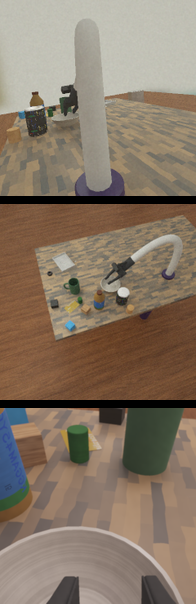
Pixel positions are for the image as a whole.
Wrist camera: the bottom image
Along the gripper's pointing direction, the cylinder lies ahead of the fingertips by 16.5 cm.
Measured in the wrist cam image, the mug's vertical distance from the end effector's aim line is 11.0 cm up.
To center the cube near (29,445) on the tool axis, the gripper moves 10.4 cm to the left and 10.7 cm up.
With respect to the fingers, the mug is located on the right.
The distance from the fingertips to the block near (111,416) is 34.6 cm.
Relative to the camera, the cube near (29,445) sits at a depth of 24.8 cm.
